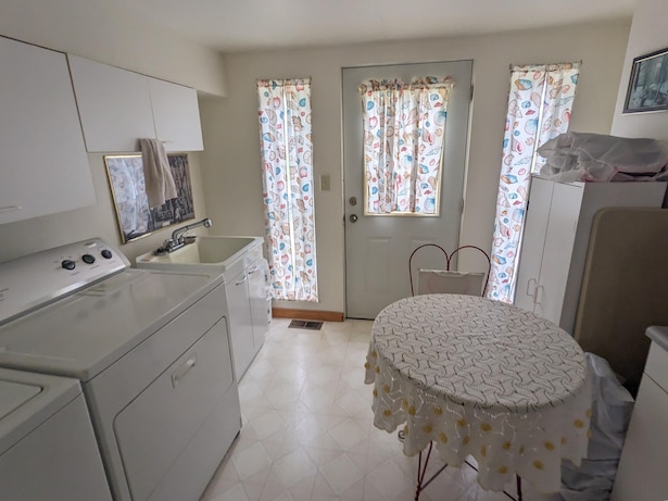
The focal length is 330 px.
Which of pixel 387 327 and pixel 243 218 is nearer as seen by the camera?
pixel 387 327

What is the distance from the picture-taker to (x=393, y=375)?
1.20 metres

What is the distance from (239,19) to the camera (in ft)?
6.35

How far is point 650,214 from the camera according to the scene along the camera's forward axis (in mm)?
1418

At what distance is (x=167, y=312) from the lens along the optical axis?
1299 millimetres

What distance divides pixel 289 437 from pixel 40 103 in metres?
1.93

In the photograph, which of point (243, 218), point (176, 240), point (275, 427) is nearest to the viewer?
point (275, 427)

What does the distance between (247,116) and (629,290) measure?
2763 millimetres

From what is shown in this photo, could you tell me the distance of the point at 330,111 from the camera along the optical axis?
2.65 metres

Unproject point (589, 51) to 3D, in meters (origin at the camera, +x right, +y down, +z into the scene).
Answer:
(1.72, -1.34, 2.23)

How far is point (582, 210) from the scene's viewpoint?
58.7 inches

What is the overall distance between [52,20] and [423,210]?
2.45 metres

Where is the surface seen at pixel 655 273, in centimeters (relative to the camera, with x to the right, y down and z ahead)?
(142, 10, 147)

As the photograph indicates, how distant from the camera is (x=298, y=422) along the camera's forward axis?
2.01m

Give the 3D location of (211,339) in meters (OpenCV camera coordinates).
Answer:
(-0.59, 0.43, 1.61)

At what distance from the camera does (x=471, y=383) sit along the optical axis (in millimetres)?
1085

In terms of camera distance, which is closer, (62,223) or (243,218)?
(62,223)

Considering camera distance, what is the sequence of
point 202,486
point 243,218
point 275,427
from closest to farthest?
1. point 202,486
2. point 275,427
3. point 243,218

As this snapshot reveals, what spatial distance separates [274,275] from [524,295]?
2031mm

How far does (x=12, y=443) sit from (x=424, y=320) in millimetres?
1359

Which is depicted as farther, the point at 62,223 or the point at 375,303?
the point at 375,303

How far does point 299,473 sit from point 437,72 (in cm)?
274

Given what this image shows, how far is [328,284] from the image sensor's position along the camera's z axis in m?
3.06
